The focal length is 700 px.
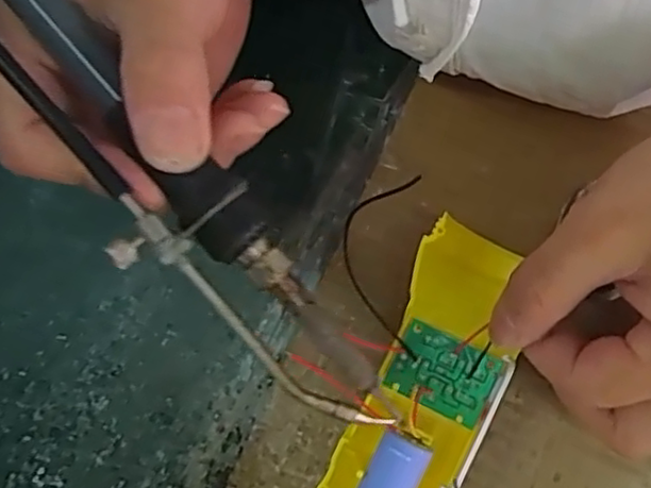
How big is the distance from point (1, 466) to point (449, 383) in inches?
6.66

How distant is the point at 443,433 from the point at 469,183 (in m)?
0.095

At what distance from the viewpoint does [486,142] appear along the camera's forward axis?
27.4cm

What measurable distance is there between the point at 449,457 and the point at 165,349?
4.66 inches

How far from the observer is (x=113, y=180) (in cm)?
19.6

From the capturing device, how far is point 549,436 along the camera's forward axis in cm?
25.3

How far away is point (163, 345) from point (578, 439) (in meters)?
0.162

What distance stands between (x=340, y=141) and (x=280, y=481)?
13.4cm

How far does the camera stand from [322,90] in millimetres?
295

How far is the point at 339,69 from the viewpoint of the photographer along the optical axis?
296mm

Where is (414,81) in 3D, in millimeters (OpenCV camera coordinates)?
(39, -69, 287)

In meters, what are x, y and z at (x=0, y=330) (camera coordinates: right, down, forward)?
(-0.124, 0.032, 0.294)

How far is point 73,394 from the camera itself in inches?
11.21

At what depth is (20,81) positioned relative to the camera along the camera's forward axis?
0.196 meters

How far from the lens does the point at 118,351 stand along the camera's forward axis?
287mm

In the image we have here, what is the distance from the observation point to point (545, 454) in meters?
0.252

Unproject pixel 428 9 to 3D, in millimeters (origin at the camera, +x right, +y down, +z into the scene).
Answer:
(33, -74, 214)

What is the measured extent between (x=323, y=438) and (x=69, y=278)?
121 mm
